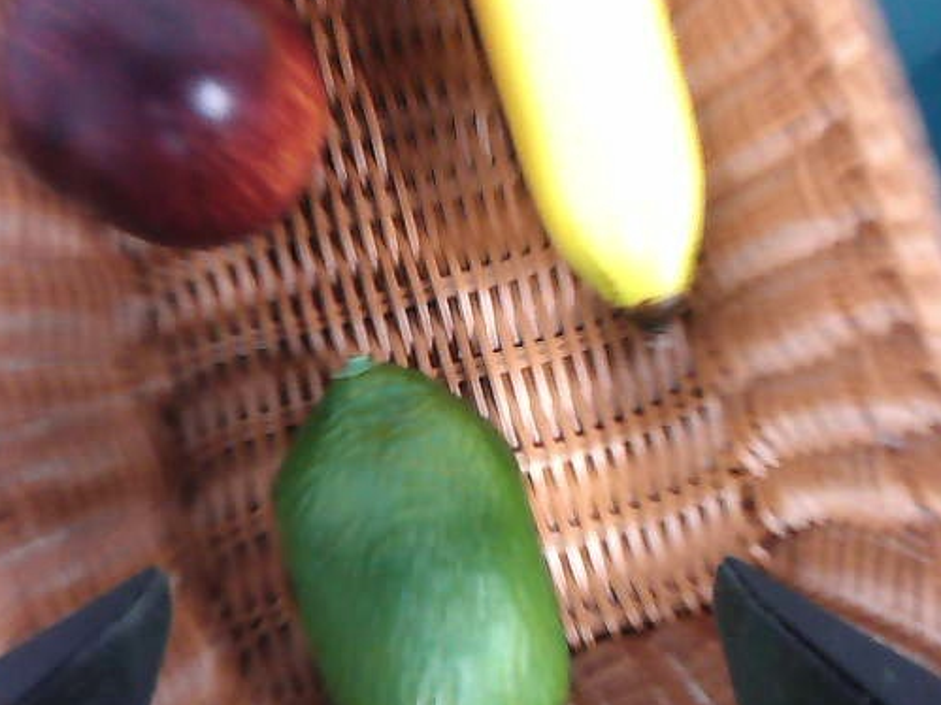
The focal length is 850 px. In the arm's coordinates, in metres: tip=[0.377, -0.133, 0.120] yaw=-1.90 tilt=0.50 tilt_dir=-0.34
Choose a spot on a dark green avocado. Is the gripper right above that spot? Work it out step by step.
Dark green avocado: at (423, 579)
Spot straight below the gripper: (450, 570)
Offset right in the image ≈ -0.006 m
Offset up in the image ≈ -0.002 m
Image right, in the arm's axes = (cos(yaw), sin(yaw)) = (cos(-1.90), sin(-1.90)) = (-0.323, -0.946)
Image up, in the arm's axes = (-sin(yaw), cos(yaw)) = (0.946, -0.323)
Move = offset right × image right + offset up × image up = -0.006 × (-0.323, -0.946) + (-0.002) × (0.946, -0.323) = (0.000, 0.006) m
Target = tip + move = (0.377, -0.133) + (0.000, 0.006) = (0.377, -0.127) m
Length of the move = √(0.000² + 0.006²) = 0.006 m
Lined up (within 0.02 m)? 0.006 < 0.02, so yes
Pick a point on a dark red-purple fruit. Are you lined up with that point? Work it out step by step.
Dark red-purple fruit: at (163, 87)
Spot straight below the gripper: (450, 570)
Offset right in the image ≈ -0.053 m
Offset up in the image ≈ 0.089 m
Image right, in the arm's axes = (cos(yaw), sin(yaw)) = (cos(-1.90), sin(-1.90)) = (-0.323, -0.946)
Image up, in the arm's axes = (-sin(yaw), cos(yaw)) = (0.946, -0.323)
Move = offset right × image right + offset up × image up = -0.053 × (-0.323, -0.946) + 0.089 × (0.946, -0.323) = (0.101, 0.021) m
Target = tip + move = (0.377, -0.133) + (0.101, 0.021) = (0.478, -0.112) m
Length of the move = √(0.101² + 0.021²) = 0.103 m
Lined up (within 0.02 m)? 0.103 ≥ 0.02, so no
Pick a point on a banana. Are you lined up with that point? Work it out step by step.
Banana: at (587, 98)
Spot straight below the gripper: (450, 570)
Offset right in the image ≈ 0.030 m
Offset up in the image ≈ 0.098 m
Image right, in the arm's axes = (cos(yaw), sin(yaw)) = (cos(-1.90), sin(-1.90)) = (-0.323, -0.946)
Image up, in the arm's axes = (-sin(yaw), cos(yaw)) = (0.946, -0.323)
Move = offset right × image right + offset up × image up = 0.030 × (-0.323, -0.946) + 0.098 × (0.946, -0.323) = (0.083, -0.060) m
Target = tip + move = (0.377, -0.133) + (0.083, -0.060) = (0.460, -0.193) m
Length of the move = √(0.083² + (-0.060)²) = 0.102 m
Lined up (within 0.02 m)? 0.102 ≥ 0.02, so no
